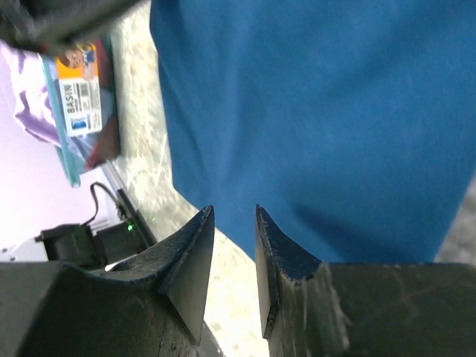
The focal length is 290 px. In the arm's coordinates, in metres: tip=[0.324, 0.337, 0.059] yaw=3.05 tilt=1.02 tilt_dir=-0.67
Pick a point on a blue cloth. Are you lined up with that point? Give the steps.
Blue cloth: pixel (324, 111)
Where the gripper would land if lowered straight down: (282, 196)
Offset right in the image ≈ 0.022 m
Offset up in the image ≈ 0.051 m
Image right, in the arm's axes = (cos(yaw), sin(yaw)) = (cos(3.05), sin(3.05)) = (-0.996, 0.091)
Image up, in the arm's axes = (-sin(yaw), cos(yaw)) = (-0.091, -0.996)
Move = offset right × image right + offset up × image up = 0.022 × (-0.996, 0.091) + 0.051 × (-0.091, -0.996) = (-0.027, -0.049) m
Target = tip + move = (0.324, 0.337) + (-0.027, -0.049) = (0.297, 0.288) m
Length of the move = √((-0.027)² + (-0.049)²) = 0.056 m
Lined up (within 0.02 m)? 0.056 ≥ 0.02, so no
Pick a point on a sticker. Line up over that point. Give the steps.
Sticker: pixel (76, 66)
Where the gripper would land if lowered straight down: (282, 196)
Offset right in the image ≈ -0.326 m
Offset up in the image ≈ 0.065 m
Image right, in the arm's axes = (cos(yaw), sin(yaw)) = (cos(3.05), sin(3.05)) = (-0.996, 0.091)
Image up, in the arm's axes = (-sin(yaw), cos(yaw)) = (-0.091, -0.996)
Move = offset right × image right + offset up × image up = -0.326 × (-0.996, 0.091) + 0.065 × (-0.091, -0.996) = (0.319, -0.094) m
Target = tip + move = (0.324, 0.337) + (0.319, -0.094) = (0.643, 0.243) m
Length of the move = √(0.319² + (-0.094)²) = 0.333 m
Lined up before moving (within 0.02 m)? 0.333 ≥ 0.02, so no
